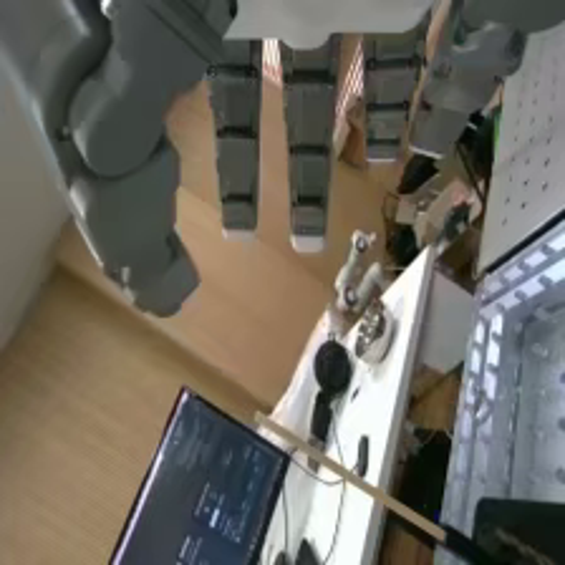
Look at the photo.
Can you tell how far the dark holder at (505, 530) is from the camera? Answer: 22 cm
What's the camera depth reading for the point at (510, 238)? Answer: 35 cm
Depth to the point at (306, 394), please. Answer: 103 cm
